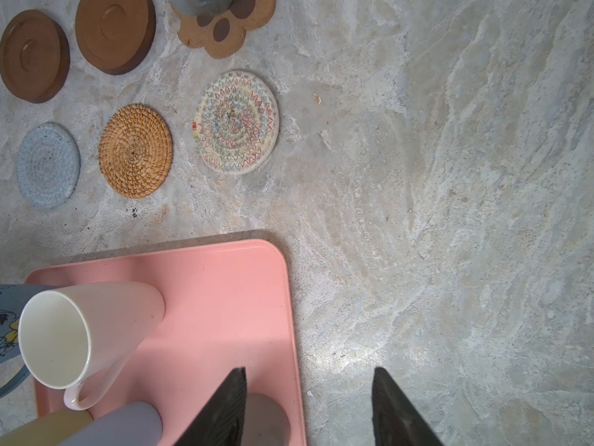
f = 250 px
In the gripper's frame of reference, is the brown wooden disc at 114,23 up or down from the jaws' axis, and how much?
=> Up by 17.2 centimetres
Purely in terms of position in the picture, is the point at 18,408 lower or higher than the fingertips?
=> Lower
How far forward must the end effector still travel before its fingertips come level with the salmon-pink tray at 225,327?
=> Approximately 16.3 centimetres
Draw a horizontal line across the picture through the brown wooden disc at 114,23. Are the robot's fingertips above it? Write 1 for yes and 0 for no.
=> 0
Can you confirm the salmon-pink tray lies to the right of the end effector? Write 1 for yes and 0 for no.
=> 0
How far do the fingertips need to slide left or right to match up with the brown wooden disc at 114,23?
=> Left by 22.9 centimetres
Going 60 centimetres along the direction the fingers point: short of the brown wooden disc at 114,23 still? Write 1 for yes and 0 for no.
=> 0
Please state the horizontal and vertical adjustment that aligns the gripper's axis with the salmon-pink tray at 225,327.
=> Left by 8.9 centimetres; down by 13.4 centimetres
